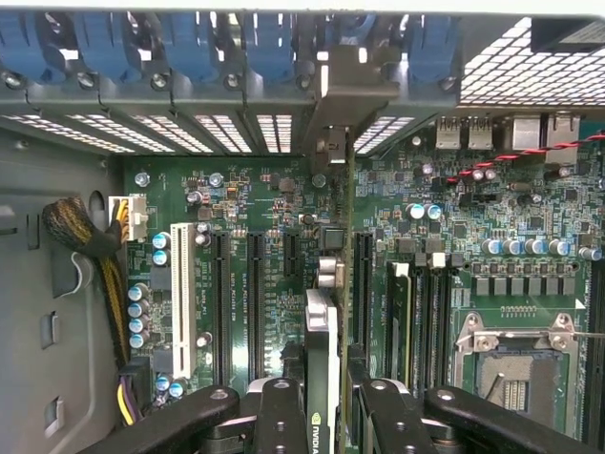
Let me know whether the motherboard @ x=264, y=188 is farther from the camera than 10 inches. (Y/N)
N

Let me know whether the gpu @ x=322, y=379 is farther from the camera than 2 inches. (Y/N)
Y

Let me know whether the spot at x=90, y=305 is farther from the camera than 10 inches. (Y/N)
N

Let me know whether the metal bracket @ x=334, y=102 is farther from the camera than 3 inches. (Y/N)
Y

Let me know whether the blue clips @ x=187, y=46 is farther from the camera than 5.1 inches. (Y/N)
N

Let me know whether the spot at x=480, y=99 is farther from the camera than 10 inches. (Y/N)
N

